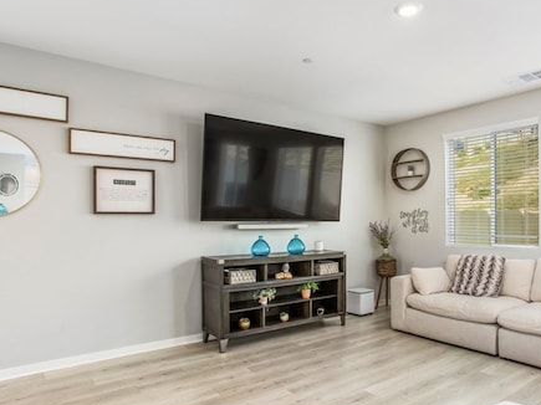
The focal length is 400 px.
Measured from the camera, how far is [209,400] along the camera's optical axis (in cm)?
267

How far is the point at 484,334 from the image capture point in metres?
3.29

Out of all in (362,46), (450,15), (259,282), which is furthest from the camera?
(259,282)

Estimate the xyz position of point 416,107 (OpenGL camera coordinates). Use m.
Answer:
(1.75, 1.14, -4.66)

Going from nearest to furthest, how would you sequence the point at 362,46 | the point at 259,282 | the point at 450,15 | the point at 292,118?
1. the point at 450,15
2. the point at 362,46
3. the point at 259,282
4. the point at 292,118

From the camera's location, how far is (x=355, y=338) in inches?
155

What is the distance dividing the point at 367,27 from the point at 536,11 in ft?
3.61

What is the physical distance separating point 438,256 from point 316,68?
280 cm

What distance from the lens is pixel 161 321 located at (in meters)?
3.88

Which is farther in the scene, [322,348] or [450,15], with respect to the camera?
[322,348]

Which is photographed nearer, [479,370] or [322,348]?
[479,370]

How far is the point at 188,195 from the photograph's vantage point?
411 centimetres

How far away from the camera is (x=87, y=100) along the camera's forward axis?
366 centimetres

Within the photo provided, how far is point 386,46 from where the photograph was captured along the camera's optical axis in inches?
122

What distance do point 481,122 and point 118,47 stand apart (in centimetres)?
378

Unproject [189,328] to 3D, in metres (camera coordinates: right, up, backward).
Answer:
(-0.79, -1.27, -4.03)

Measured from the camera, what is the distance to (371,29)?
284 cm

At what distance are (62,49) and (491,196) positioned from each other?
444cm

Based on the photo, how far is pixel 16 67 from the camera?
134 inches

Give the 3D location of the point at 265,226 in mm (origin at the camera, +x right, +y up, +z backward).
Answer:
(-40, -281, -4527)

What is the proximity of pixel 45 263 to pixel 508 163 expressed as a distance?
15.2ft

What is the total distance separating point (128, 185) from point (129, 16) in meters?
1.47

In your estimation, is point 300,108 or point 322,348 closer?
point 322,348
